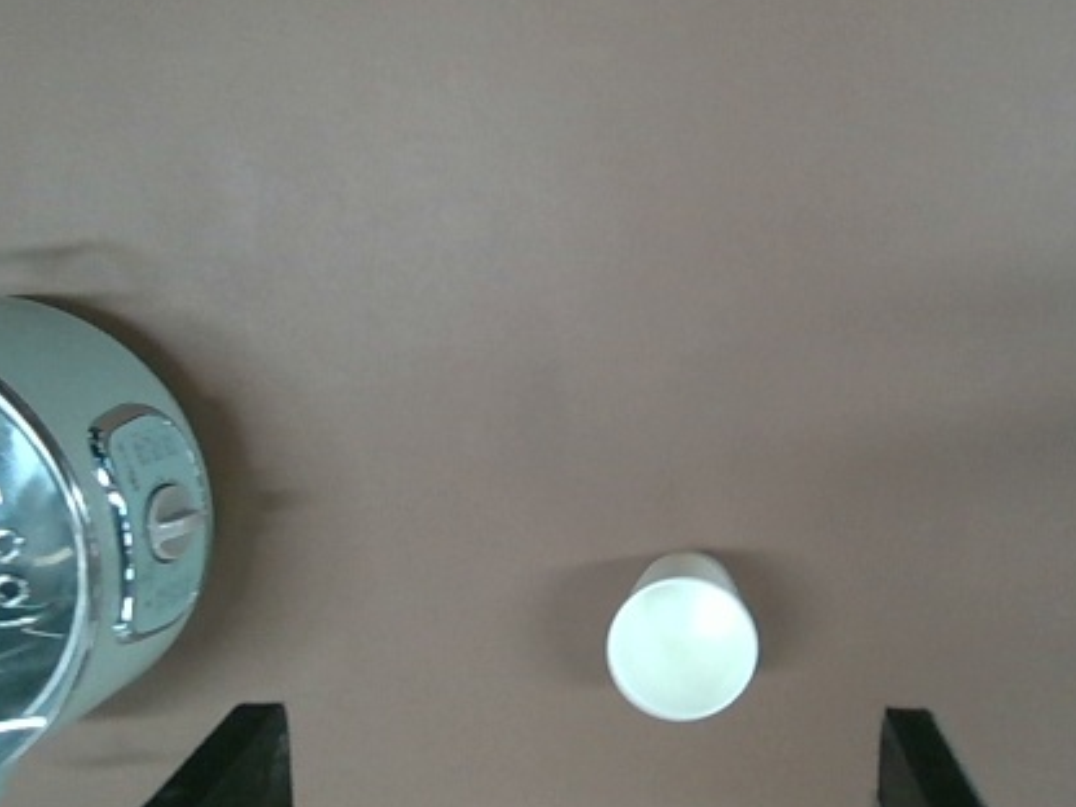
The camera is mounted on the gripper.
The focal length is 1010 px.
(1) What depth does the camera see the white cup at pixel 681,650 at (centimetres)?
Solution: 51.8 centimetres
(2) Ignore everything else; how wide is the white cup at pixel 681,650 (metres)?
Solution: 0.077 metres
